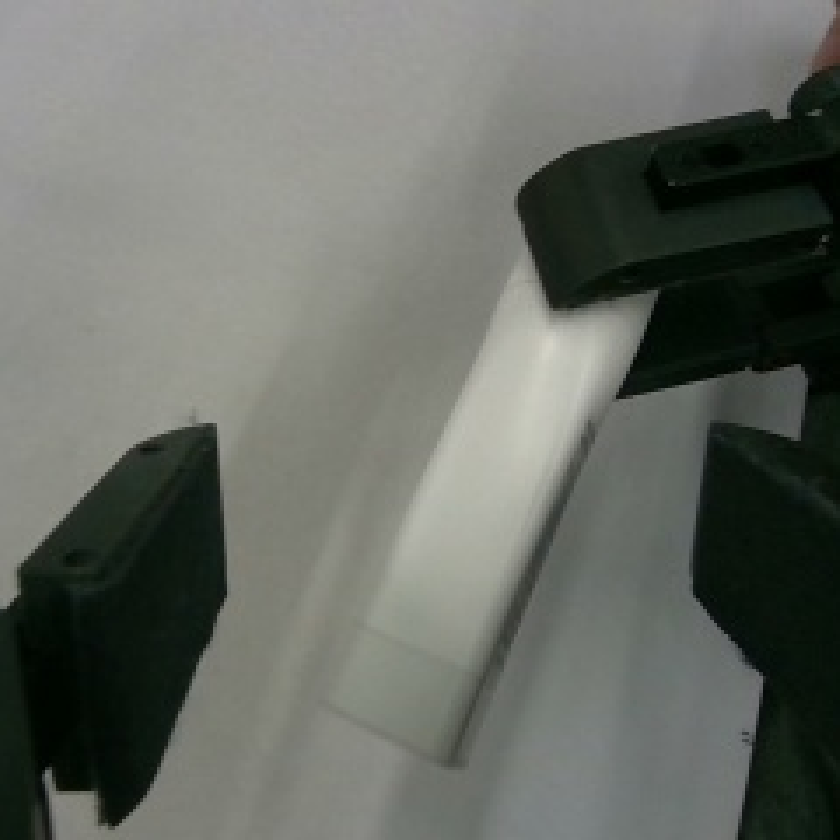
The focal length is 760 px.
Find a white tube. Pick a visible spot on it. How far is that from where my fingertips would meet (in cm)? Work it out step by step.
Where the fingertips would meet: pixel (467, 463), depth ≈ 11.2 cm
White tube: pixel (421, 666), depth ≈ 11.0 cm
Forward = object depth - fingertip depth = 11.0 - 11.2 = -0.2 cm
Right of the fingertips ≈ -0.7 cm
Down from the fingertips ≈ 2.9 cm
Total distance = sqrt(forward^2 + right^2 + down^2) = sqrt((-0.2)^2 + (-0.7)^2 + 2.9^2) = 3.0 cm
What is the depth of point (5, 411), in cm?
17.9
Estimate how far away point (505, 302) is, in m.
0.118
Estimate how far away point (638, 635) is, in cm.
18.2
